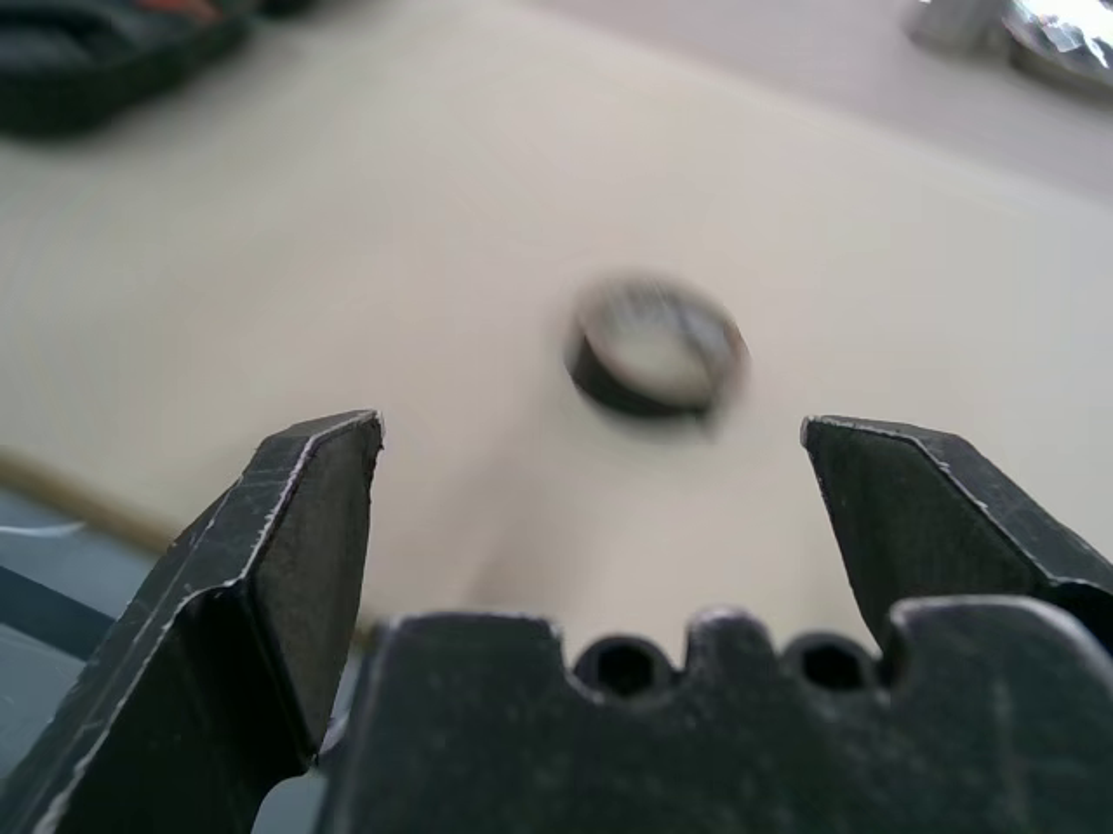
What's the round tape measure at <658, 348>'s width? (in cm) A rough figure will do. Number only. 5
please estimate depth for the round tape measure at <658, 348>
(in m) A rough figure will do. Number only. 0.21
